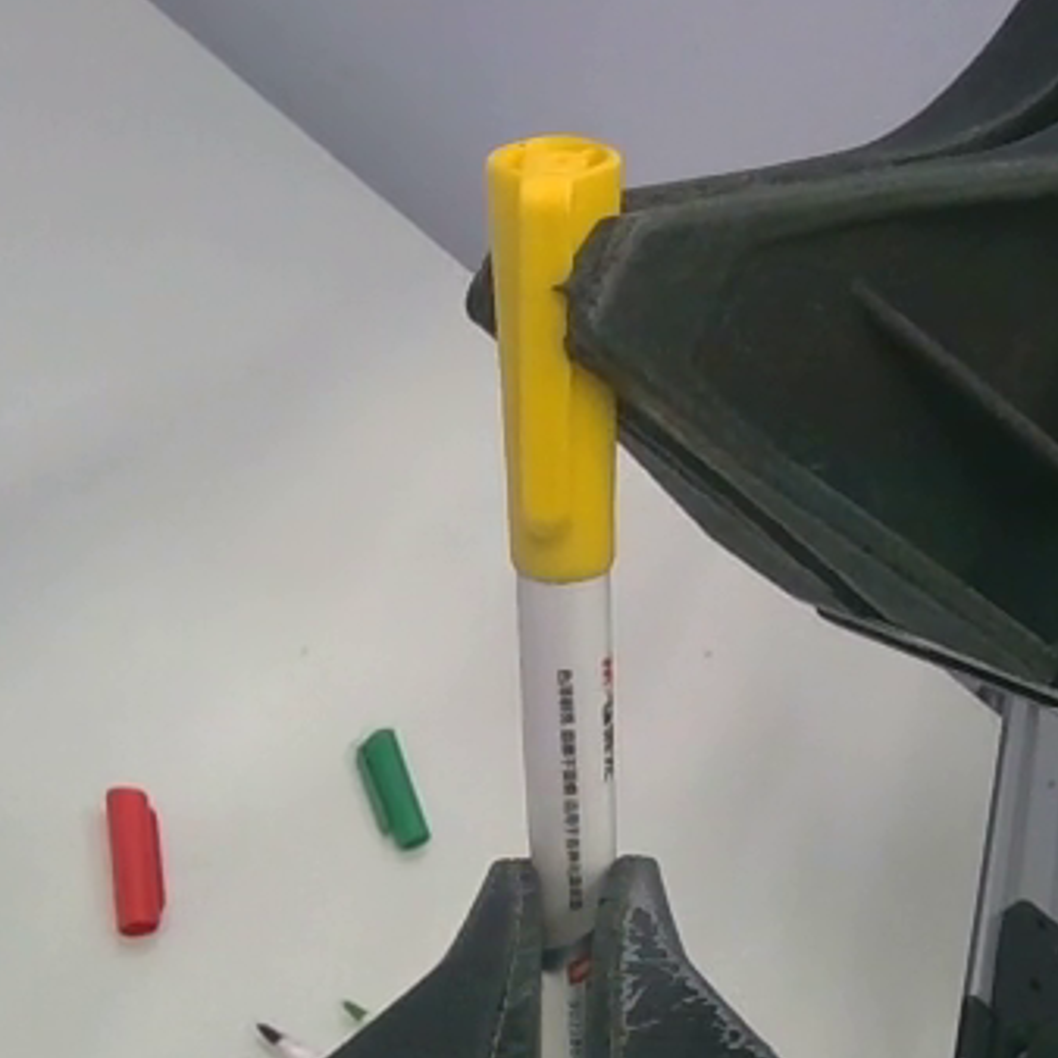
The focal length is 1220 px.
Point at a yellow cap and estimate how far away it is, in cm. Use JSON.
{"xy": [552, 186], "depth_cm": 10.7}
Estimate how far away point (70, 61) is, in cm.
55.4
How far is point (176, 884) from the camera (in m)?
0.344
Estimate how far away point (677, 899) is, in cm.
45.6
